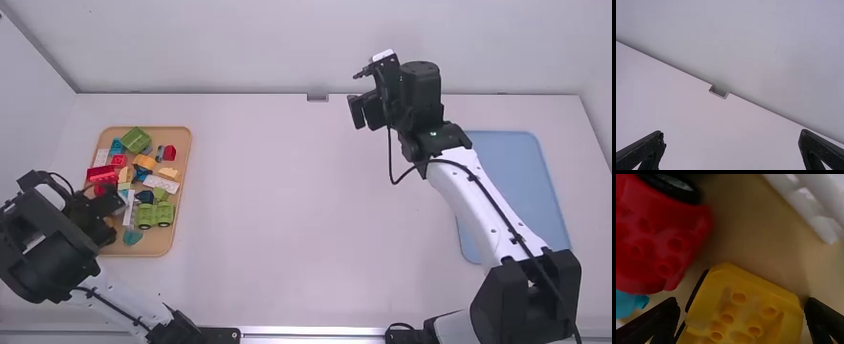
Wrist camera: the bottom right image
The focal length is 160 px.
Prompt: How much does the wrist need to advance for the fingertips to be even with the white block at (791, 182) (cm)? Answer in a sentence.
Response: In the pointing direction, the distance still to close between the jaws and the white block at (791, 182) is 1.3 cm.

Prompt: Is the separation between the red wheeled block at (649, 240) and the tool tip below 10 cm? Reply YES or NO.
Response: YES.

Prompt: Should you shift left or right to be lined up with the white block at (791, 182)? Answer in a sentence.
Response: In the photo, the white block at (791, 182) is found to the right of the gripper.

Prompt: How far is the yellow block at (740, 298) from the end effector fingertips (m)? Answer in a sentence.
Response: Right now, the yellow block at (740, 298) is 0.015 m from the gripper tips.

